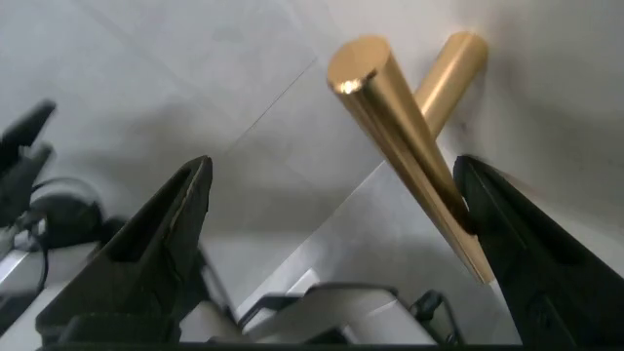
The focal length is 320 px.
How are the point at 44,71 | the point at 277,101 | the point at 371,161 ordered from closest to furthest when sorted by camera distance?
the point at 44,71
the point at 277,101
the point at 371,161

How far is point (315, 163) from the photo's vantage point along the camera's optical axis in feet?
2.485

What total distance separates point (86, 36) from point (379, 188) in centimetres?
69.6

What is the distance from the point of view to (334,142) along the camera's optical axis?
743 millimetres

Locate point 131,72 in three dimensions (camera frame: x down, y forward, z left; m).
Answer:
(-0.152, 0.481, 0.271)

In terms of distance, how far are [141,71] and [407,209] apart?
0.643 metres

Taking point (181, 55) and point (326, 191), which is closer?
point (181, 55)

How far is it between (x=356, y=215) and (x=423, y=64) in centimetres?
62.4

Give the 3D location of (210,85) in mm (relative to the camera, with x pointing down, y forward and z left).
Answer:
(-149, 540, 170)

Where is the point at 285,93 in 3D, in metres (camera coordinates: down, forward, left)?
(-0.153, 0.611, 0.049)

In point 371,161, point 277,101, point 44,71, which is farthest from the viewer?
point 371,161

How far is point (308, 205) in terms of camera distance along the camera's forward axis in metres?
0.838

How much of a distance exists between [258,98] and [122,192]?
1.030 feet

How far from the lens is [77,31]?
16.73 inches

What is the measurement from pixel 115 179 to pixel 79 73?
0.203 m

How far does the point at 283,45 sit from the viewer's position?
1.809 feet

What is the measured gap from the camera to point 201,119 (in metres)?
0.574

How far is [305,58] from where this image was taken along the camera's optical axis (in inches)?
22.99

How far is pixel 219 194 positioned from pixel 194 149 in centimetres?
13.5

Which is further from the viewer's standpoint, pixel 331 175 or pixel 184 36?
pixel 331 175

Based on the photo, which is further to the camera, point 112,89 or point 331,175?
point 331,175

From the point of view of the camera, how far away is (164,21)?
1.501 ft

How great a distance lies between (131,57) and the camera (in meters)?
0.468
